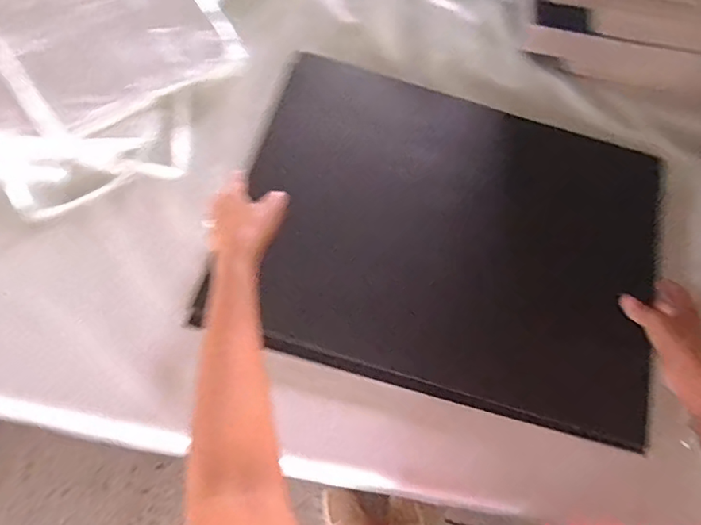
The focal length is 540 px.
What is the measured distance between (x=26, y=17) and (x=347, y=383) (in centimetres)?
56.6

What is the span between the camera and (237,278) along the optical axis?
1.442ft

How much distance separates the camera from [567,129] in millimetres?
708

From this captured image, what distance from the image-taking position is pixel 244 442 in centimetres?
35.4

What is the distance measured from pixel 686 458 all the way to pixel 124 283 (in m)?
0.614

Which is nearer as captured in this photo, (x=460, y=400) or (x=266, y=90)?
(x=460, y=400)

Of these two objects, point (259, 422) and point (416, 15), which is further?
point (416, 15)

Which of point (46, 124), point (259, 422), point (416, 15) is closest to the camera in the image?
point (259, 422)

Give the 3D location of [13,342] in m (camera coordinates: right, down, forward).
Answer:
(-0.338, 0.080, 0.537)

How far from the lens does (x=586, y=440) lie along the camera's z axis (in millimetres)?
550

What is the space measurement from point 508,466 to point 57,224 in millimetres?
546

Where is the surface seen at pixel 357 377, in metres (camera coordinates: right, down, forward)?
(0.007, 0.122, 0.563)

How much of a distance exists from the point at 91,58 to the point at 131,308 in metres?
0.305

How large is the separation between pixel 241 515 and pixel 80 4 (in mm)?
630

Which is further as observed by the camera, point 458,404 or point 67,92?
point 67,92

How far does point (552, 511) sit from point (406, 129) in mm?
454

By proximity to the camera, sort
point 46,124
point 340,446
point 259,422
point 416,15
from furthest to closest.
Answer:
1. point 416,15
2. point 46,124
3. point 340,446
4. point 259,422

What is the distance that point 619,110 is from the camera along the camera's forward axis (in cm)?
72.8

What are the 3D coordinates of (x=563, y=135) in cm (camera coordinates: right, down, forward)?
(27.8, -16.6, 69.9)

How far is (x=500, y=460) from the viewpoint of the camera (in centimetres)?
54.3

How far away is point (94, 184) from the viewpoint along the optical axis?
609 mm

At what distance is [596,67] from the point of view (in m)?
0.722

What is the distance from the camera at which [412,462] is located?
0.541 metres
